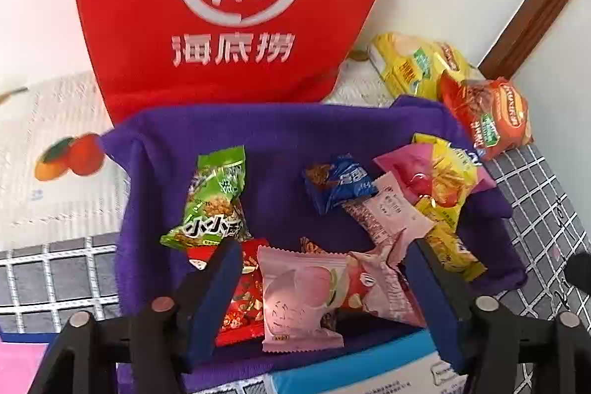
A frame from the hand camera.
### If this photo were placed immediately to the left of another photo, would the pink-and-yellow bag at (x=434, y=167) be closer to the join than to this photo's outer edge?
Yes.

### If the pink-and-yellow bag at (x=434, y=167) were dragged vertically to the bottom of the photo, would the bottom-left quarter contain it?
No.

